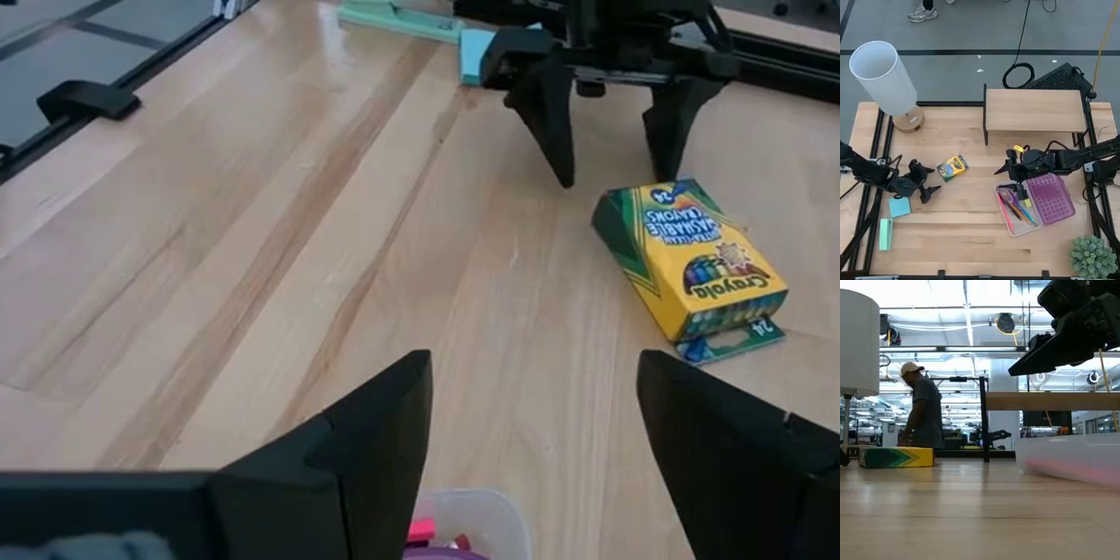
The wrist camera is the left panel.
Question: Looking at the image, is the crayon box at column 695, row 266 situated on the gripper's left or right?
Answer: right

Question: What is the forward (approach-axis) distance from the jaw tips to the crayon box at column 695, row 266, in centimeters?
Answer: about 17.0 centimeters

